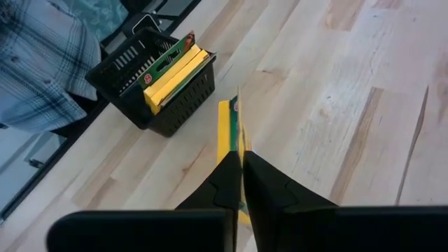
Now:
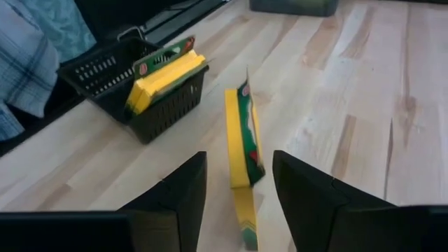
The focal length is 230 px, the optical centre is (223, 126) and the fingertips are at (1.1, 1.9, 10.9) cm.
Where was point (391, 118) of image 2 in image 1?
[427, 86]
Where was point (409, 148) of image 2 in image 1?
[444, 123]
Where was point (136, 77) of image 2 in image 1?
[143, 87]
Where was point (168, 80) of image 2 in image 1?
[171, 86]
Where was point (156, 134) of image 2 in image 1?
[176, 127]
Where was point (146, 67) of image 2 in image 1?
[150, 76]
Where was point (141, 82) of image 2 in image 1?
[149, 90]
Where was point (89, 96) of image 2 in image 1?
[113, 99]
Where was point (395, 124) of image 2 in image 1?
[431, 94]
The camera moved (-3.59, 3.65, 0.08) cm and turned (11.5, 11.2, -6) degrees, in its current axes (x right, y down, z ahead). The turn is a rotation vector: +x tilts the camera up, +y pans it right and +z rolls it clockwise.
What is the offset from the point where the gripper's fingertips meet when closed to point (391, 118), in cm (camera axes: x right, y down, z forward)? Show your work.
Same point in image 1: (427, 86)
Lens distortion: small
Without the rotation = (427, 86) rotated by (-11.5, -11.2, 6) degrees = (357, 151)
Shift in x = 357 - 391 = -34 px
Pixels from centre = 357 - 223 = 134 px
Depth = (focal length * move right - pixels from centre * move ahead) / shift = (230 * (-3.59) - 134 * 0.08) / (-34) = (-825.7 - 10.72) / (-34) = -836.42 / (-34) = 24.6 cm
Right of the camera ~ 18.2 cm
Down from the camera ~ -0.8 cm
From the fingertips = (right, down, depth) - fingertips = (18.2, -0.8, 24.6) - (1.1, 1.9, 10.9) = (17.1, -2.7, 13.7) cm
Between the fingers? no
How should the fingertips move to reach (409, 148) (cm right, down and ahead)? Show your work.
Same point in image 1: (444, 123)
Lens distortion: small
Without the rotation = (444, 123) rotated by (-11.5, -11.2, 6) degrees = (372, 185)
Shift in x = 372 - 409 = -37 px
Pixels from centre = 372 - 223 = 149 px
Depth = (focal length * move right - pixels from centre * move ahead) / shift = (230 * (-3.59) - 149 * 0.08) / (-37) = (-825.7 - 11.92) / (-37) = -837.62 / (-37) = 22.6 cm
Right of the camera ~ 18.6 cm
Down from the camera ~ 2.2 cm
From the fingertips = (right, down, depth) - fingertips = (18.6, 2.2, 22.6) - (1.1, 1.9, 10.9) = (17.5, 0.3, 11.7) cm
Between the fingers? no
